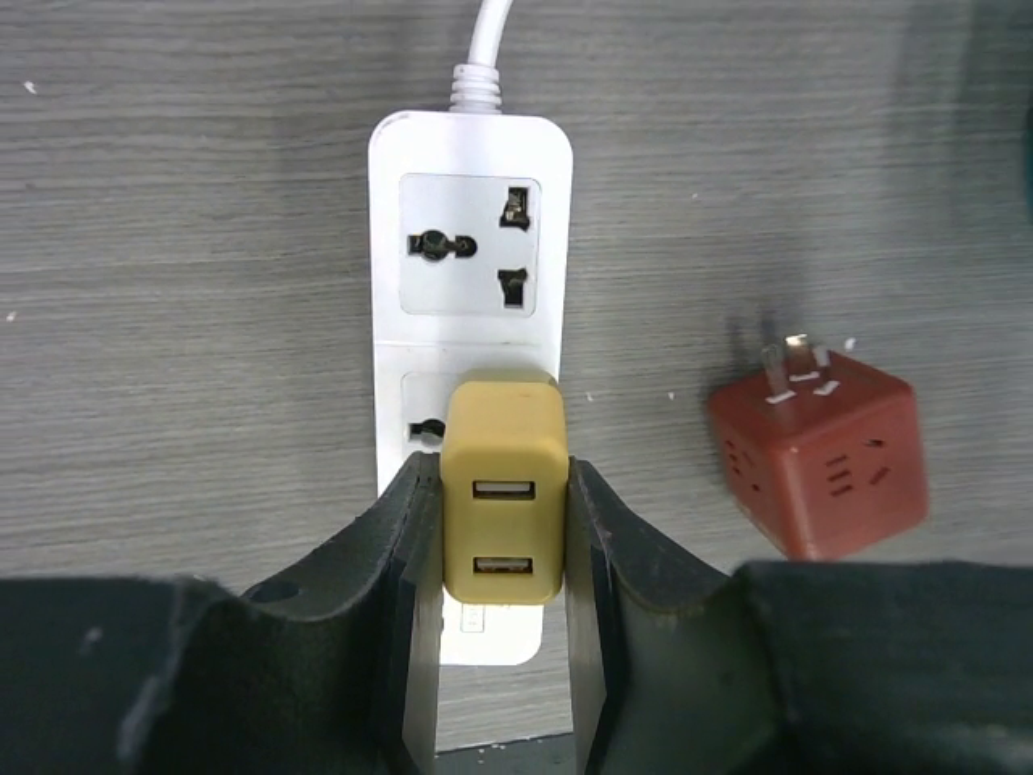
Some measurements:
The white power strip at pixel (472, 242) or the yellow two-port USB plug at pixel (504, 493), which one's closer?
the yellow two-port USB plug

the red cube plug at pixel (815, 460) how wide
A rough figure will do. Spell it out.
seventy-one millimetres

